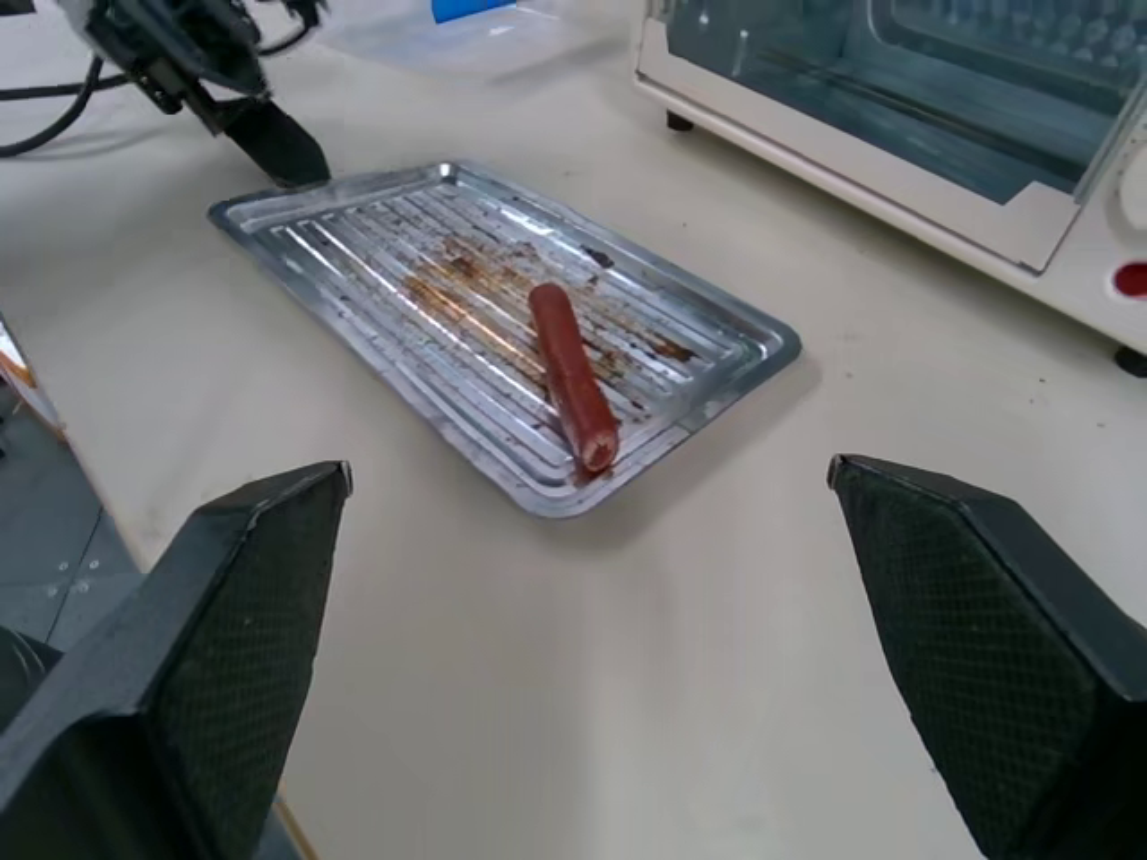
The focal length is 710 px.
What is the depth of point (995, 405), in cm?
28.3
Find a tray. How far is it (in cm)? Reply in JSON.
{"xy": [416, 264], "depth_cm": 32.1}
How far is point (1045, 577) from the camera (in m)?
0.065
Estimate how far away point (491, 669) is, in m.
0.193
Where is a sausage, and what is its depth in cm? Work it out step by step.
Pixel: (583, 407)
Opposite edges: (548, 387), (591, 370)
Apparent size = √((591 − 548)² + (387 − 370)²) = 46 px
True size ≈ 1.6 cm
Depth = focal length × true size / apparent size = 710 × 1.6 / 46 = 24.7 cm
